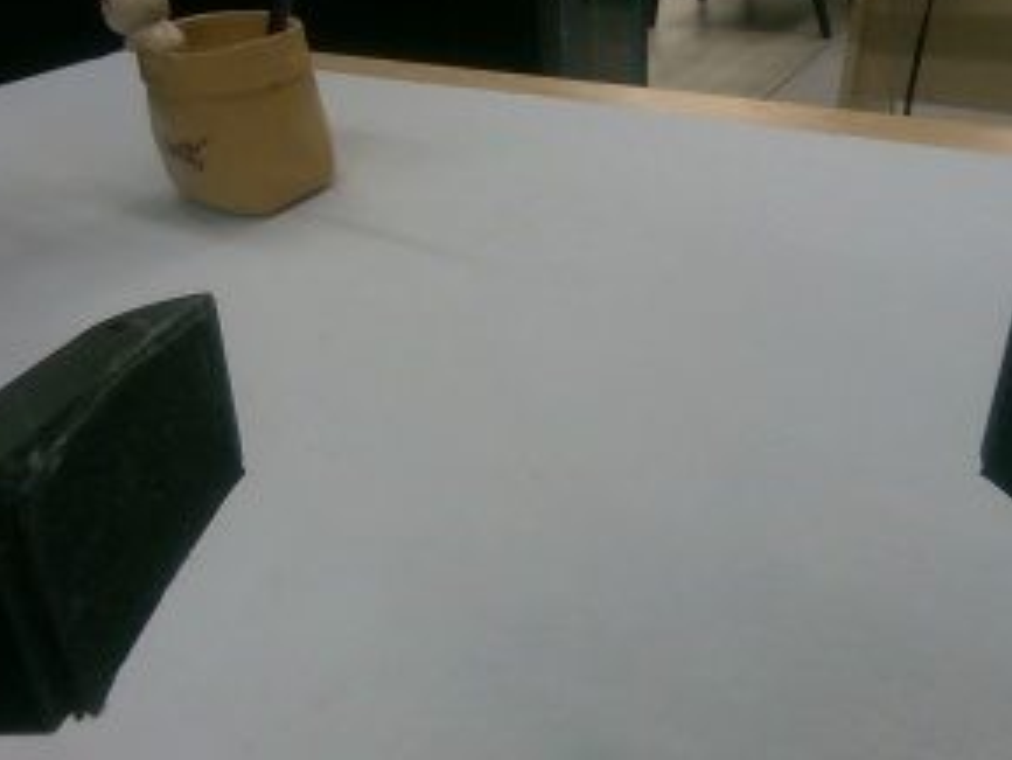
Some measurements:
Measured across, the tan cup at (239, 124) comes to 3 in.
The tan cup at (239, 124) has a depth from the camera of 13 in.
